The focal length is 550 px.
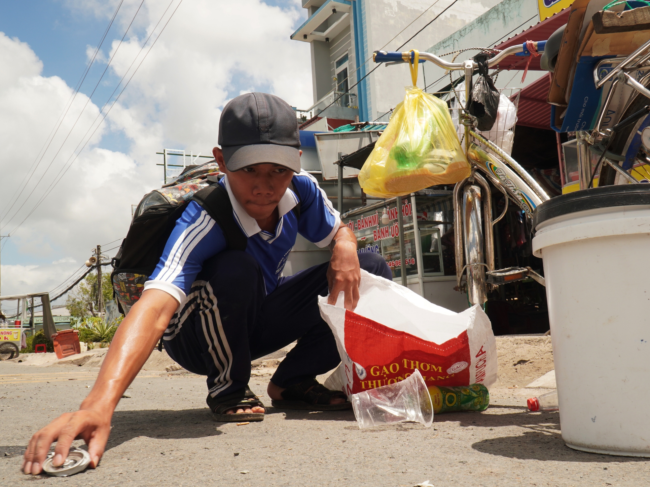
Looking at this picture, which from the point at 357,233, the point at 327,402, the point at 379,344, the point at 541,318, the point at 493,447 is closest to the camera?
the point at 493,447

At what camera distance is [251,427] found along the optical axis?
1928 millimetres

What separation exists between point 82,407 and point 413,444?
0.84 m

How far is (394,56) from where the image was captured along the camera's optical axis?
3545mm

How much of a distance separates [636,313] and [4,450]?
5.77ft

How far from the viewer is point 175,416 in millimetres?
2350

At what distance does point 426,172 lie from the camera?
3.34 metres

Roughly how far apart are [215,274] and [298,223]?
49 cm

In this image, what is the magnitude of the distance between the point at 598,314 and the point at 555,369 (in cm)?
20

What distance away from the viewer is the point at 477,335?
2.00 metres

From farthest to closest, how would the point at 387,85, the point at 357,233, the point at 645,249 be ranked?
the point at 387,85
the point at 357,233
the point at 645,249

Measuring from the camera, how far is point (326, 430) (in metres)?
1.82

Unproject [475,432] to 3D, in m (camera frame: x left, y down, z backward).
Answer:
(-0.46, 0.58, -1.67)

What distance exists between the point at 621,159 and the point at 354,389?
4.38ft

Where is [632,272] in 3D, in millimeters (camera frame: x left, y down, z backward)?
(-673, 63, -1180)

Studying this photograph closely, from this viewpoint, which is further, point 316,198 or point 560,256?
point 316,198

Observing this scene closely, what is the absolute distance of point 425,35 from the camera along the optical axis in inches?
754

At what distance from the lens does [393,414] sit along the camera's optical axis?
1897 millimetres

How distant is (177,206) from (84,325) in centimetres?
1653

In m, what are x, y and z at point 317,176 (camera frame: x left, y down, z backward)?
(0.16, -1.40, -11.53)

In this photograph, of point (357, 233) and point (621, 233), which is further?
point (357, 233)

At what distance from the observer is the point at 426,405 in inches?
74.8
